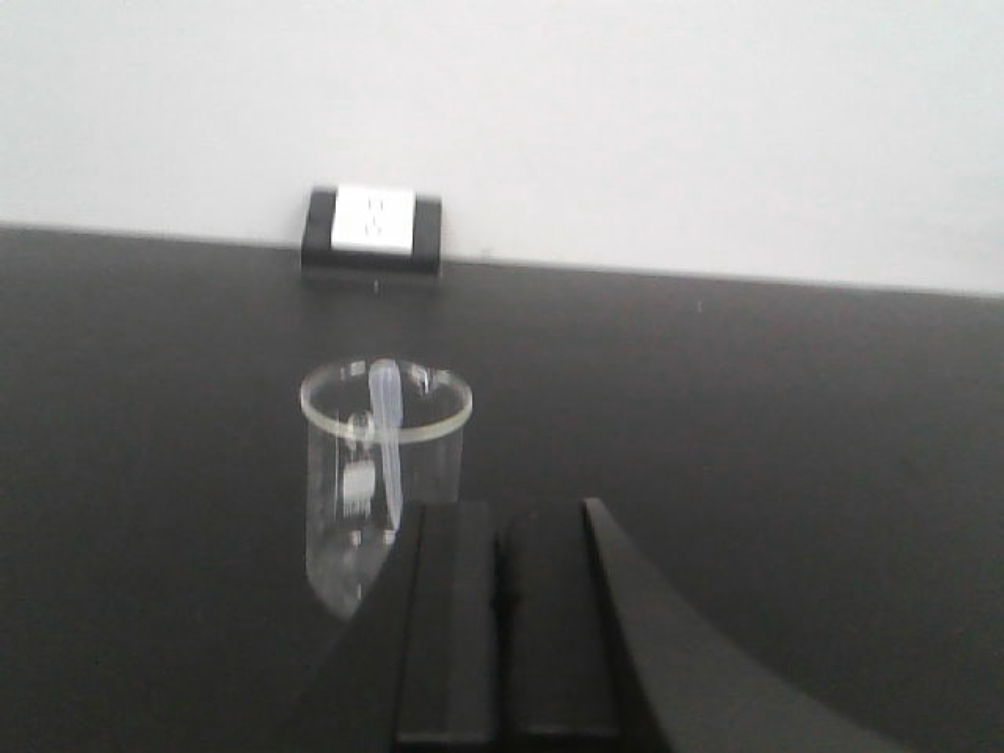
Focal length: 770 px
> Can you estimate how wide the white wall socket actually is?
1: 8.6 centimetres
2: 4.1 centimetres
1
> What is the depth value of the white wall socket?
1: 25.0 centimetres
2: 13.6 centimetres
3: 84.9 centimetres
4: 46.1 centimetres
3
